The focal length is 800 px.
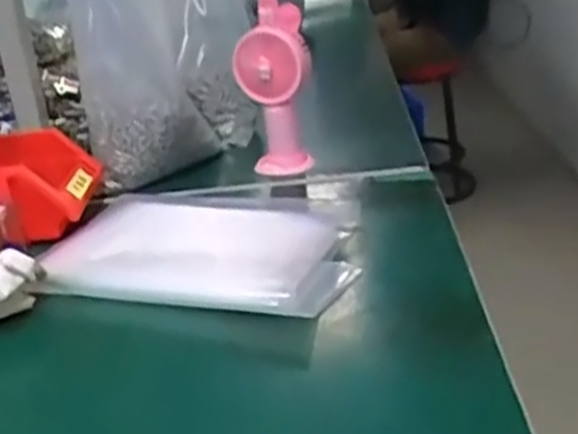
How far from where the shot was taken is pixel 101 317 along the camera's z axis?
1.976 ft

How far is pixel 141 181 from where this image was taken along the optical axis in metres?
0.848

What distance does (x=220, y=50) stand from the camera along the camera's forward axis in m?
1.028

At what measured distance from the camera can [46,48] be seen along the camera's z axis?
3.376 ft

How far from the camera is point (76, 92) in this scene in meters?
1.001

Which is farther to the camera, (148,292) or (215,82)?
(215,82)

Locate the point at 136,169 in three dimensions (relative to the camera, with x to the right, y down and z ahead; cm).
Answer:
(-16.2, -5.1, 84.3)

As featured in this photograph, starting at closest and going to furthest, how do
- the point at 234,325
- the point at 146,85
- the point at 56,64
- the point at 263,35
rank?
the point at 234,325
the point at 263,35
the point at 146,85
the point at 56,64

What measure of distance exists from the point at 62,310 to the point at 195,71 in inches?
18.05

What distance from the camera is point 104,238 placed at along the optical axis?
0.709 metres

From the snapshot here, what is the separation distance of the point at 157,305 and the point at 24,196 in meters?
0.208

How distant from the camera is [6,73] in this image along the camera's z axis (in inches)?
38.59

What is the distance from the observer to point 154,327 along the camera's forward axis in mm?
586

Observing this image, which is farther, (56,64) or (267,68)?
(56,64)

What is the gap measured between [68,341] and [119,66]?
1.510 ft

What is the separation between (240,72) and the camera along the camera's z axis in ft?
2.847

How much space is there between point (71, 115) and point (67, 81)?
4.7 centimetres

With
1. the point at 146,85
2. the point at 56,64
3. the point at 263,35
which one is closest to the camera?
the point at 263,35

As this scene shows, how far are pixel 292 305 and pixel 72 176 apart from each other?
0.374m

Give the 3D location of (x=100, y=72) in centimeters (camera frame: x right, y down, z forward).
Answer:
(-23.6, -18.1, 99.0)

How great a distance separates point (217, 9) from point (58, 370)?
630 millimetres

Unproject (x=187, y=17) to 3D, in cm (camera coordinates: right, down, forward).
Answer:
(-13.2, -25.7, 102.3)
